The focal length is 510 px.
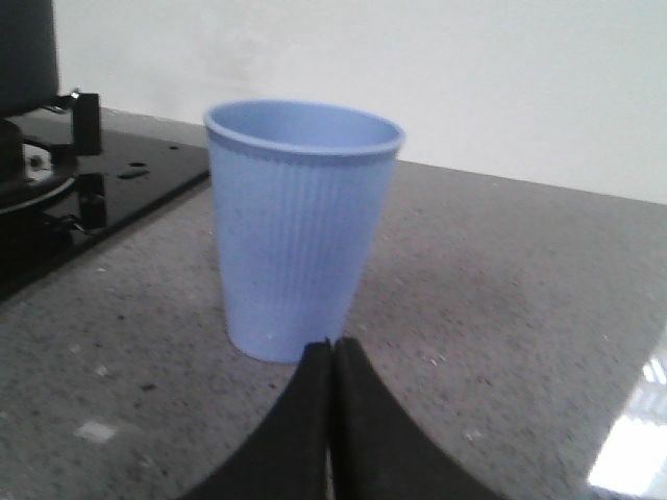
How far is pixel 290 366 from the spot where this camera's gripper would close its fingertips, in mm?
126

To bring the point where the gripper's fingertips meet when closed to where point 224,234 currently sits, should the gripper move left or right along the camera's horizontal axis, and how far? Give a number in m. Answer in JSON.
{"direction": "left", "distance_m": 0.044}

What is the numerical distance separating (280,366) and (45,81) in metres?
0.24

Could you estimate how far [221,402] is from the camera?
21.2 centimetres

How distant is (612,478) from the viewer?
8.20 inches

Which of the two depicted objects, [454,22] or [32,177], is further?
[454,22]

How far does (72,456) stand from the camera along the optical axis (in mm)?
181

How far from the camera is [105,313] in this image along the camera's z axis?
0.25 m

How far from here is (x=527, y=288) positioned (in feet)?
1.10

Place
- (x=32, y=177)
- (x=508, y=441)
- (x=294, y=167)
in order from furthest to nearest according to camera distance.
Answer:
(x=32, y=177), (x=508, y=441), (x=294, y=167)

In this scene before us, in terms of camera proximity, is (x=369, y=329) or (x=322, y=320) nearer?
(x=322, y=320)

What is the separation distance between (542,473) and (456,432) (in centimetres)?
3.5

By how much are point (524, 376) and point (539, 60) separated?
0.33 meters

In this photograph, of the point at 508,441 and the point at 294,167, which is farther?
the point at 508,441

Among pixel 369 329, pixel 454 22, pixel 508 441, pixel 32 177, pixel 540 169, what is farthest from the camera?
pixel 540 169

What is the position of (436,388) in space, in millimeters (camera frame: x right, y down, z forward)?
(49, 70, 240)

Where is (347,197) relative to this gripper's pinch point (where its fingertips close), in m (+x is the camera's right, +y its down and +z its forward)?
(0.003, -0.047, 0.072)

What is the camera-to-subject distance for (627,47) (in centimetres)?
45.8

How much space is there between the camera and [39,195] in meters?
0.34

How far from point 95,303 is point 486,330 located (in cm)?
20.7

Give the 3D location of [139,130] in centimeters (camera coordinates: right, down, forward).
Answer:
(-19.0, -10.6, 51.3)

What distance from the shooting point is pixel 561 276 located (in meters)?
0.36

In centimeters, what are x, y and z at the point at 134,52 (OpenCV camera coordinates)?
(-21.0, -19.9, 55.7)

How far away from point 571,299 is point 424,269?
0.10 m

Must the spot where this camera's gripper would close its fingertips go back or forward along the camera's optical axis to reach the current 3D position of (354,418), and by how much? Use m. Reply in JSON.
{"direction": "back", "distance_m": 0.035}

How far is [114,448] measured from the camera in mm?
186

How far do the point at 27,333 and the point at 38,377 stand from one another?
3.1 centimetres
